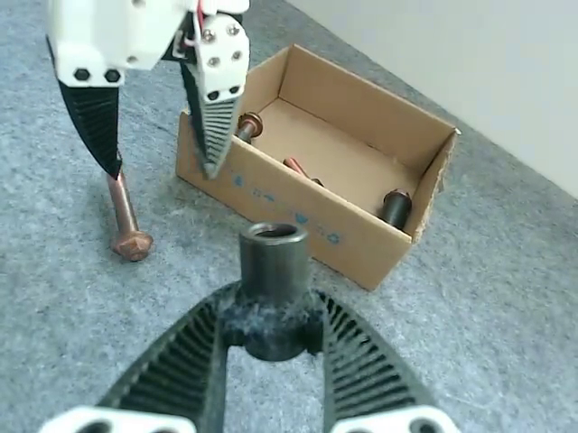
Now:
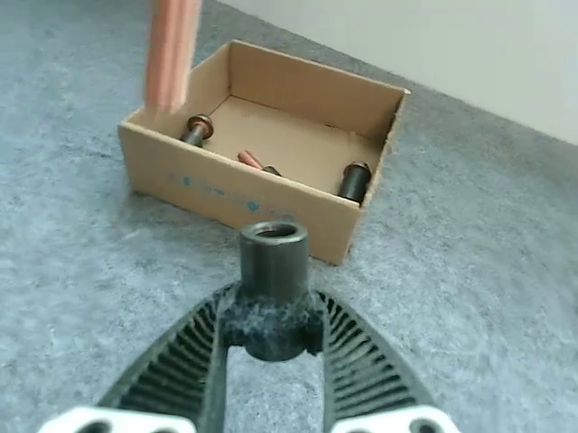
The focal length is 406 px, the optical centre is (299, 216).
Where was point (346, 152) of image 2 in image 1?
[389, 178]
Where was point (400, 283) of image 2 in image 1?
[425, 320]
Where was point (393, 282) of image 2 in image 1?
[419, 318]
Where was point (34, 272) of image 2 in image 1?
[78, 227]
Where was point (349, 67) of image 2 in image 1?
[406, 95]
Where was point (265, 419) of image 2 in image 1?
[278, 426]
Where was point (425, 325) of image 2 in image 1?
[443, 367]
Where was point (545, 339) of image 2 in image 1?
[556, 411]
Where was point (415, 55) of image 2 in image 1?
[474, 99]
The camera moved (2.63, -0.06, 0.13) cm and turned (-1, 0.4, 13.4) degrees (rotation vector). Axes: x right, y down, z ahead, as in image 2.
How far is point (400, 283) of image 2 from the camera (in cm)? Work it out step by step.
In image 1: (425, 320)
Lens distortion: small
With the camera's turn undone = (425, 320) rotated by (1, -0.4, -13.4) degrees = (441, 281)
Shift in x = 441 - 400 = 41 px
Pixels from centre = 441 - 299 = 142 px
Depth = (focal length * move right - pixels from centre * move ahead) / shift = (406 * 2.63 - 142 * 0.13) / 41 = (1067.78 - 18.46) / 41 = 1049.32 / 41 = 25.6 cm
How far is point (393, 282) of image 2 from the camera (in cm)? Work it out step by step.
In image 1: (419, 318)
Lens distortion: small
With the camera's turn undone = (419, 318) rotated by (1, -0.4, -13.4) degrees = (435, 280)
Shift in x = 435 - 393 = 42 px
Pixels from centre = 435 - 299 = 136 px
Depth = (focal length * move right - pixels from centre * move ahead) / shift = (406 * 2.63 - 136 * 0.13) / 42 = (1067.78 - 17.68) / 42 = 1050.1 / 42 = 25.0 cm
